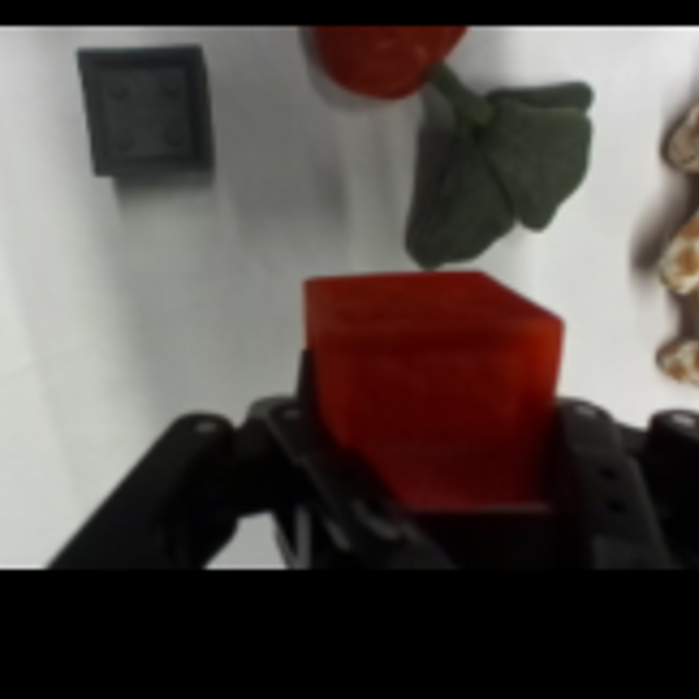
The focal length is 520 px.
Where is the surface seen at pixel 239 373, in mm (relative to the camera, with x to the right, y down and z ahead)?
(-68, 14, 318)

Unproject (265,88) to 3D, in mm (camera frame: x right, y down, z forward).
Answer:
(-46, -143, 272)

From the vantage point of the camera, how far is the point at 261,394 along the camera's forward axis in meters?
0.325

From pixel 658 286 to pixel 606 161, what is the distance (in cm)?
9.1

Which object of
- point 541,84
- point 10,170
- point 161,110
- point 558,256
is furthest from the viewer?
point 558,256

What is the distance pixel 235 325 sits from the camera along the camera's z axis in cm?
30.9

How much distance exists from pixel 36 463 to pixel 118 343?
9.3 cm

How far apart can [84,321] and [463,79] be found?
0.846 ft

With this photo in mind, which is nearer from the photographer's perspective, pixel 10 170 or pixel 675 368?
pixel 10 170

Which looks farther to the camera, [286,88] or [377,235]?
[377,235]

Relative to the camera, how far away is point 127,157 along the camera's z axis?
226 mm

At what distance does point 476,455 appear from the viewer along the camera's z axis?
12.2 centimetres

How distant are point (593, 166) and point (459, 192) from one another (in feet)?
0.341

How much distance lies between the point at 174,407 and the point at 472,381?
0.799 ft

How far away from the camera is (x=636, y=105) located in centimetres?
31.1

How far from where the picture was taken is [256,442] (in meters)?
0.113

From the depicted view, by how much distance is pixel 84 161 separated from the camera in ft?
0.873

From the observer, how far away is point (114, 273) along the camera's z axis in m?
0.287

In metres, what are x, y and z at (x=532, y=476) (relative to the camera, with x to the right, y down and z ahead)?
(0.041, 0.029, 0.125)

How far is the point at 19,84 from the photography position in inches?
9.80

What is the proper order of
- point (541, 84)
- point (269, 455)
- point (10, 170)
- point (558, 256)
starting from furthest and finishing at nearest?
point (558, 256) > point (541, 84) > point (10, 170) > point (269, 455)

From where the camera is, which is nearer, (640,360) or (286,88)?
(286,88)

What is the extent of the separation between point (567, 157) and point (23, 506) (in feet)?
1.237
